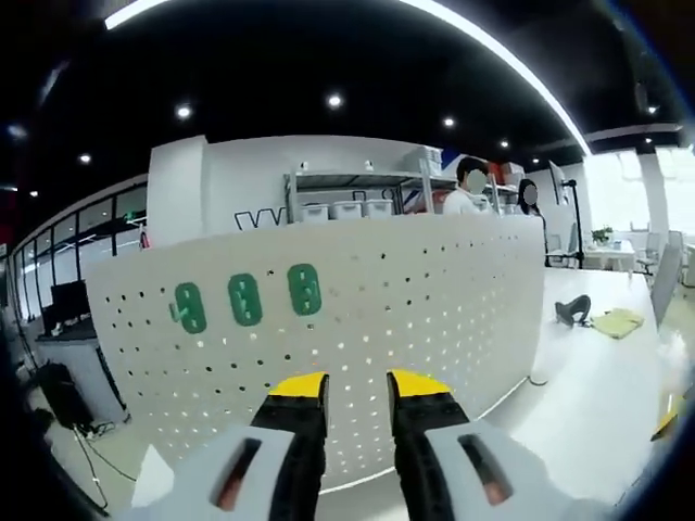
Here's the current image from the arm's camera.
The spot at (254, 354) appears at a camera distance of 180 mm.
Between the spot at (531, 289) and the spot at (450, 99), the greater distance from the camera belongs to the spot at (450, 99).
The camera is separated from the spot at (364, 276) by 212 mm.
